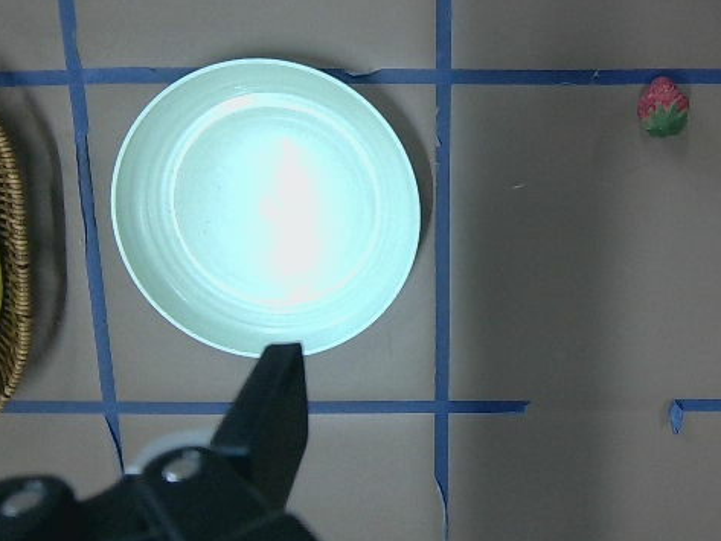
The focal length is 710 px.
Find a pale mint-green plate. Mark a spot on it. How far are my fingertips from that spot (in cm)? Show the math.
Where the fingertips would meet: at (517, 360), depth ≈ 15.9 cm
Pale mint-green plate: at (265, 206), depth ≈ 46.9 cm
Forward = object depth − fingertip depth = 46.9 − 15.9 = 31.0 cm
Right of the fingertips ≈ -14.3 cm
Down from the fingertips ≈ -2.6 cm
Distance = √(forward² + right² + down²) = √(31.0² + (-14.3)² + (-2.6)²) = 34.2 cm
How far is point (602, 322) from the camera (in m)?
0.50
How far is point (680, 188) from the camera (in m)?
0.48
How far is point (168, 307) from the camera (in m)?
0.47
